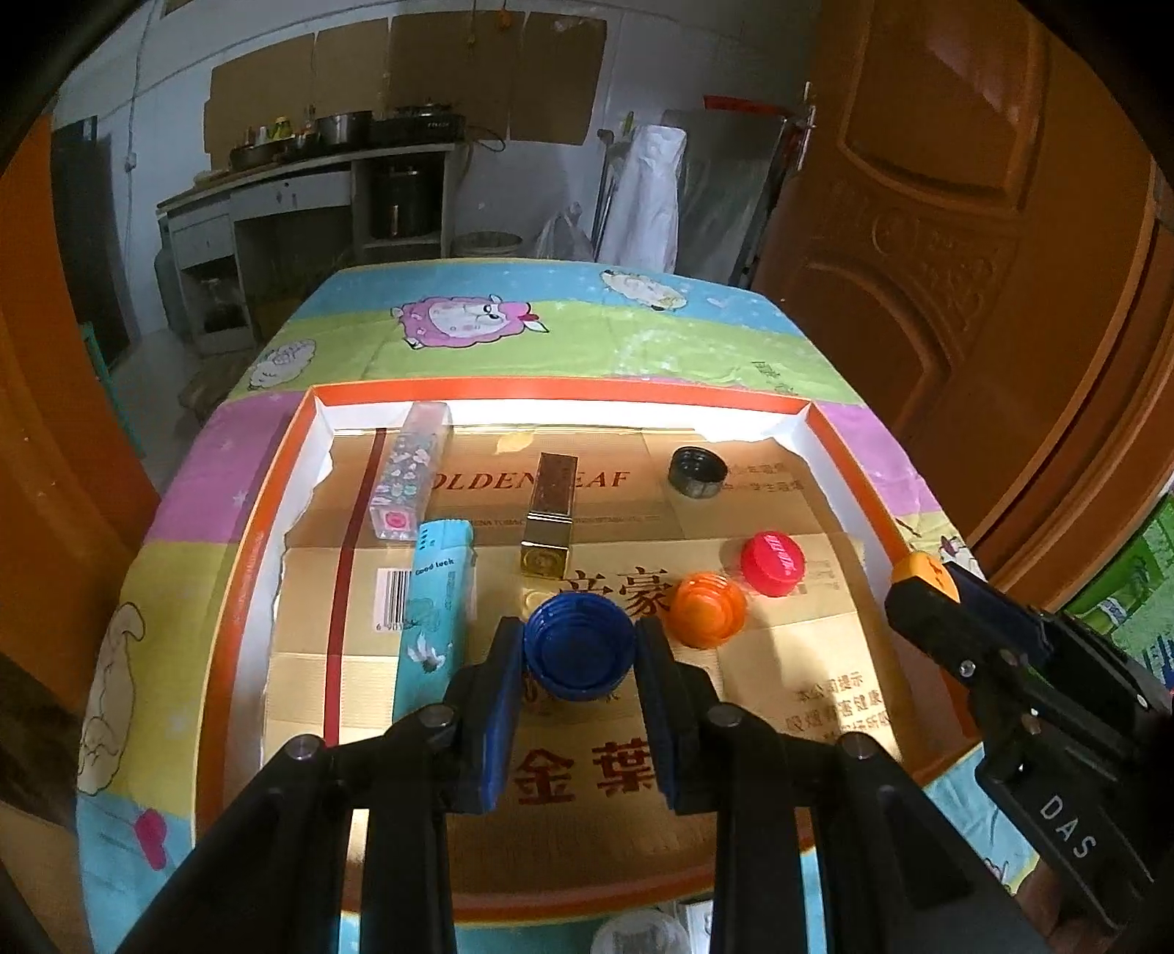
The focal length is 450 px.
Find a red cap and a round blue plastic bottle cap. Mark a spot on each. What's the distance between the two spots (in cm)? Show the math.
Red cap: pixel (772, 561), depth: about 18.7 cm
Round blue plastic bottle cap: pixel (580, 641), depth: about 12.7 cm
Offset in the image plane: about 8.6 cm
Depth offset = 18.7 - 12.7 = 6.0 cm
Distance = sqrt(offset in the image plane^2 + depth offset^2) = sqrt(8.6^2 + 6.0^2) = 10.5 cm
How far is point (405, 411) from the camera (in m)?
0.226
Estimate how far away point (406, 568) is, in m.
0.172
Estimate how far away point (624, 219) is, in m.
1.194
